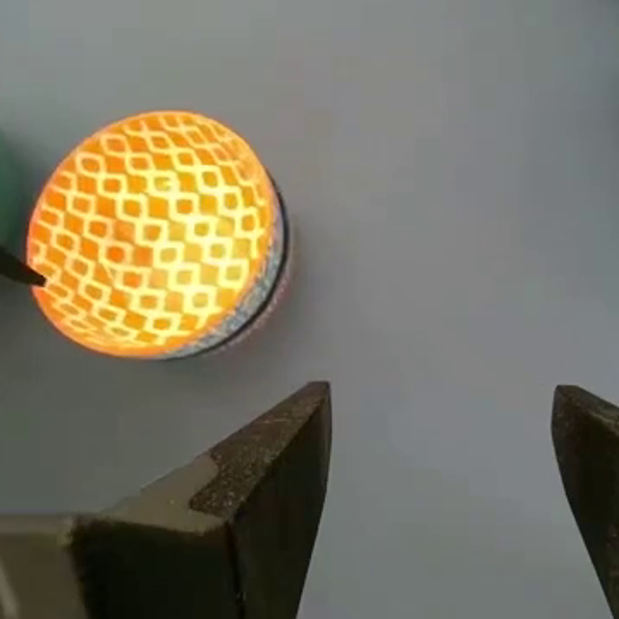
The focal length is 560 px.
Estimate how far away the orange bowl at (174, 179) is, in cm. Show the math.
Real size: about 11.8 cm
Edges: (158, 112), (158, 356)
Size in pixels = 356 - 112 = 244 px
Distance = focal length * real size / size in pixels = 560 * 11.8 / 244 = 27.1 cm
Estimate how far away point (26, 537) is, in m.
0.04
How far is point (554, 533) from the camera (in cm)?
30.3
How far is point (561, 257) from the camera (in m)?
0.32
